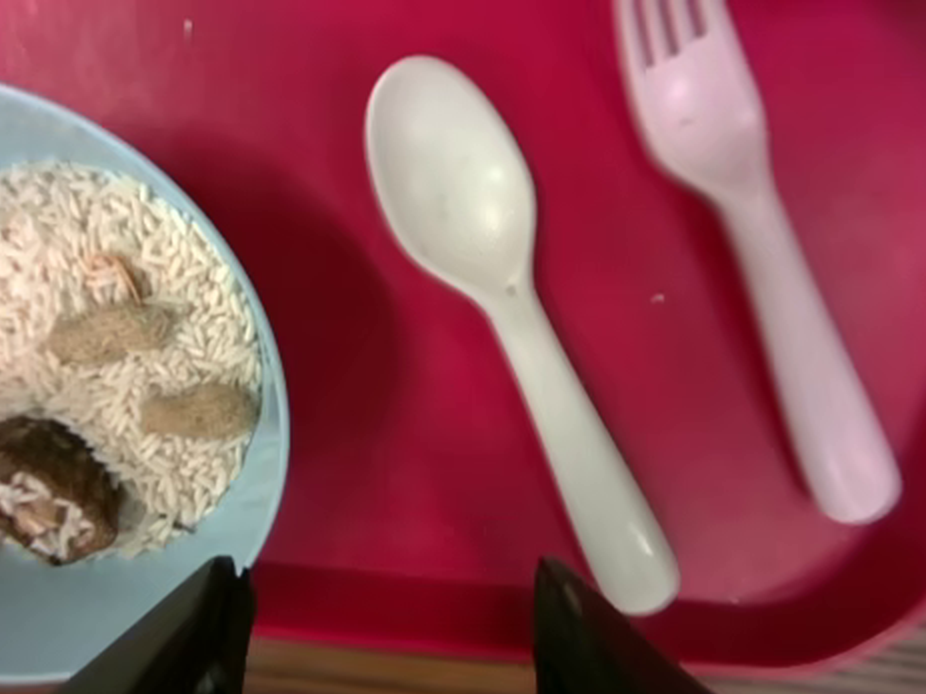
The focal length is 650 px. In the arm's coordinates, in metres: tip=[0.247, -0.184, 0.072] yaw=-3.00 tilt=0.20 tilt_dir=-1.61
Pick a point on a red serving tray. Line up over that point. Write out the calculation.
Red serving tray: pixel (227, 81)
Going straight down, the gripper lands at: (377, 417)
Offset right in the image ≈ -0.034 m
Offset up in the image ≈ 0.081 m
Image right, in the arm's axes = (cos(yaw), sin(yaw)) = (cos(-3.00), sin(-3.00)) = (-0.990, -0.141)
Image up, in the arm's axes = (-sin(yaw), cos(yaw)) = (0.141, -0.990)
Move = offset right · image right + offset up · image up = -0.034 · (-0.990, -0.141) + 0.081 · (0.141, -0.990) = (0.045, -0.075) m
Target = tip + move = (0.247, -0.184) + (0.045, -0.075) = (0.292, -0.259) m
Distance to move = √(0.045² + (-0.075)²) = 0.087 m
Lined up before the move (within 0.02 m)? 0.087 ≥ 0.02, so no
